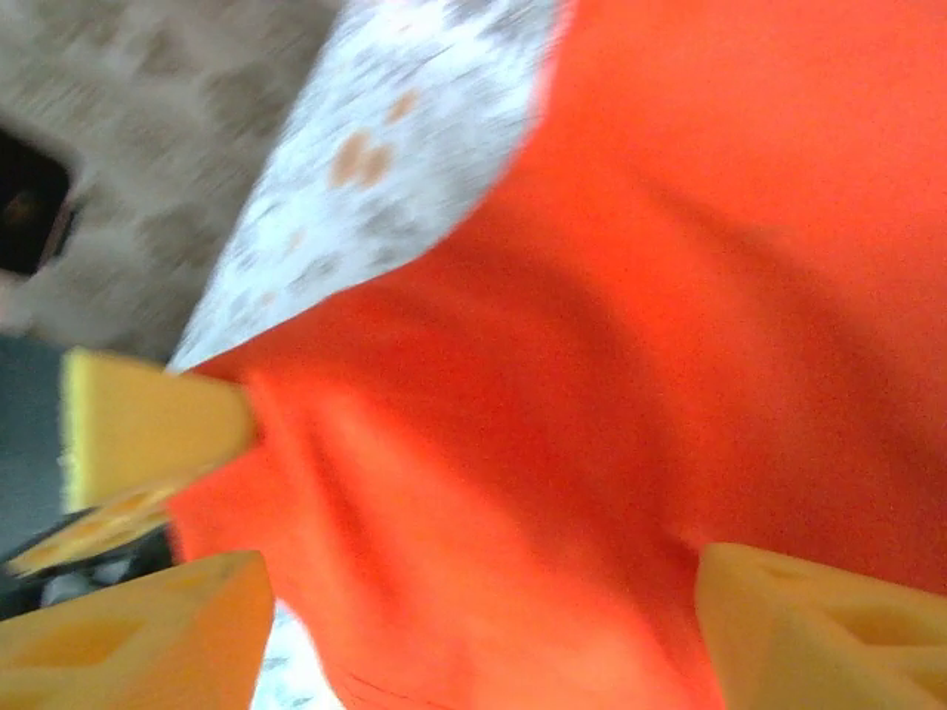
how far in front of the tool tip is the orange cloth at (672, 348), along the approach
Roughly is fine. 80 millimetres
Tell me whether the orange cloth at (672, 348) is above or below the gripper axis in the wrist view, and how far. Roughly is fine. Up 4 millimetres
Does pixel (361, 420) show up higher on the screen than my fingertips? Yes
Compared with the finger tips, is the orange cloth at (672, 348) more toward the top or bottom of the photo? Top
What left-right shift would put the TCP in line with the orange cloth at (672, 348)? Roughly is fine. Right 55 millimetres
